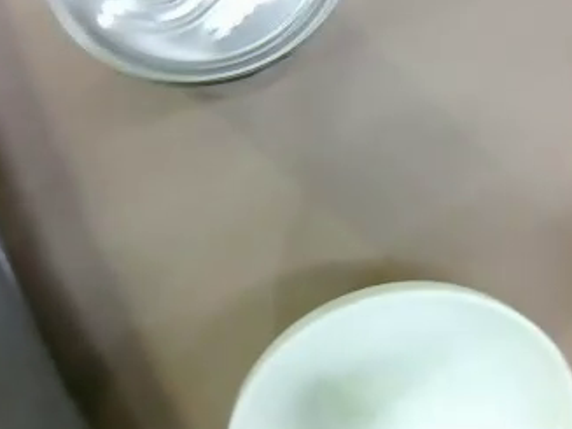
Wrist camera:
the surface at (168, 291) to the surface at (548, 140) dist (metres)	0.145
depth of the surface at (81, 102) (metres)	0.188
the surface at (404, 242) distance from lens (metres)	0.215
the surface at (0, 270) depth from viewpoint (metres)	0.189
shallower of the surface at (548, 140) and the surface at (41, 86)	surface at (41, 86)
